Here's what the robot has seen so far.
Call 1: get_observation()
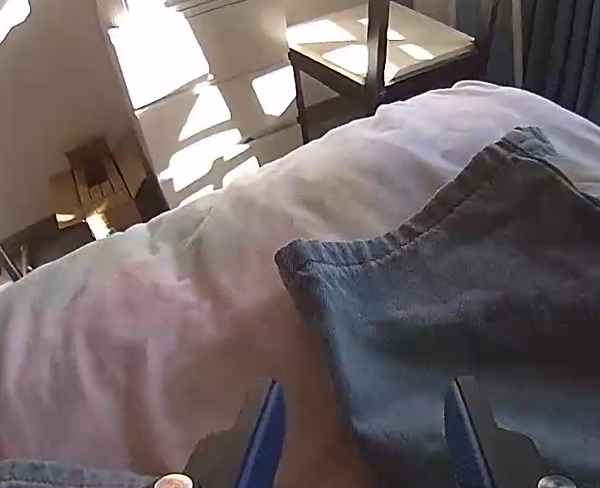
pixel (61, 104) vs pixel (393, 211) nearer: pixel (393, 211)
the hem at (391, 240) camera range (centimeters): 27.8
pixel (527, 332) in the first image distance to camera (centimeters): 21.4
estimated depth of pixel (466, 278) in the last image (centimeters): 24.3
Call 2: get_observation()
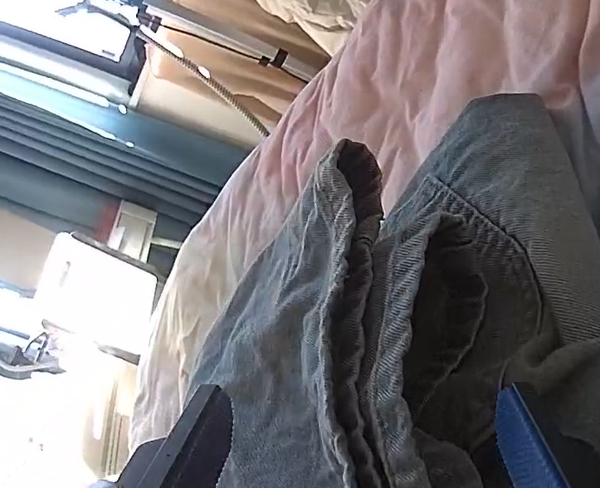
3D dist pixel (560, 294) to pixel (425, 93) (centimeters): 22.0
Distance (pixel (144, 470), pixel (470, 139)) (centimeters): 19.2
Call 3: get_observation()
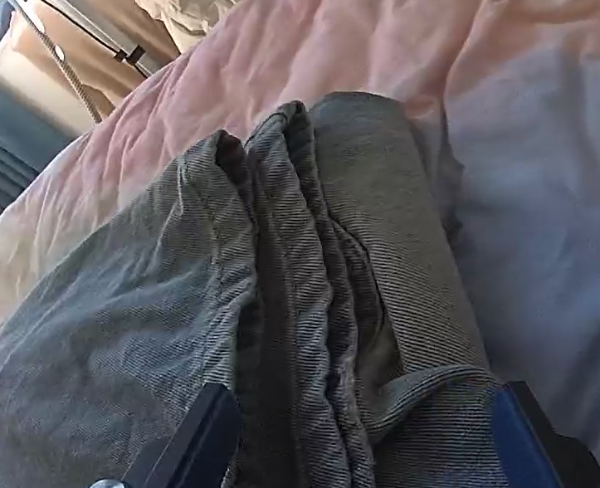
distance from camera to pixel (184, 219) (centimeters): 19.3
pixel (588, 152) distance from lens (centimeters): 16.8
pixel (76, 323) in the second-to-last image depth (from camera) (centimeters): 129.5
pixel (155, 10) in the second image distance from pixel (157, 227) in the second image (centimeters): 98.2
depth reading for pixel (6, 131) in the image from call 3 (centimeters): 149.7
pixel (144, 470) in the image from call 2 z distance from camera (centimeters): 8.4
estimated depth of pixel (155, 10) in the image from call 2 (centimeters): 115.0
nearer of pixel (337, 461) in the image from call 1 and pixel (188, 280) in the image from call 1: pixel (337, 461) in the image from call 1
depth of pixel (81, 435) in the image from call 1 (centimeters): 23.4
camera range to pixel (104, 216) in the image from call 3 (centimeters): 40.6
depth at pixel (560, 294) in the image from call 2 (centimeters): 15.7
